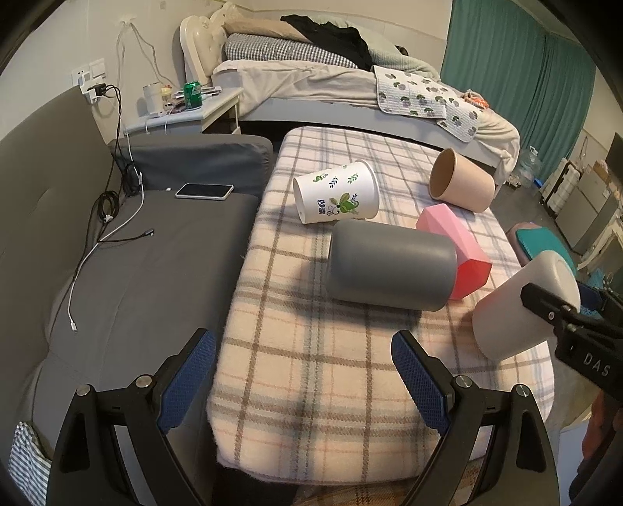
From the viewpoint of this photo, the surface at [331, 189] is 233 millimetres away.
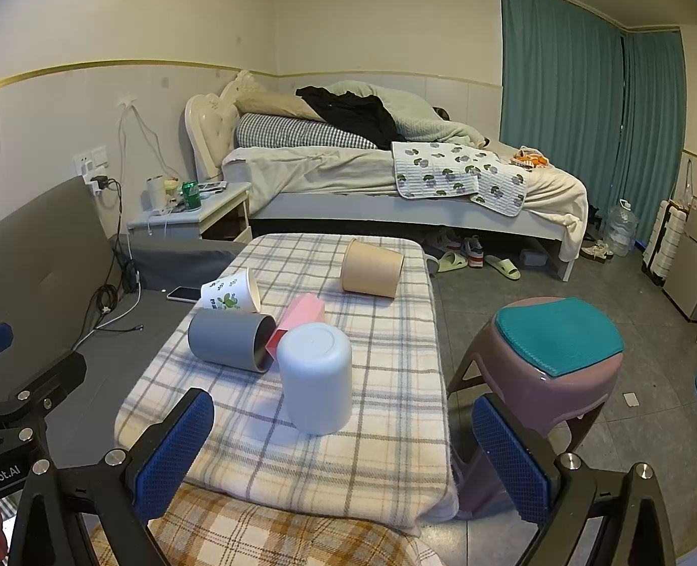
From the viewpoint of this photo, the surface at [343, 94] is 1640 millimetres away.
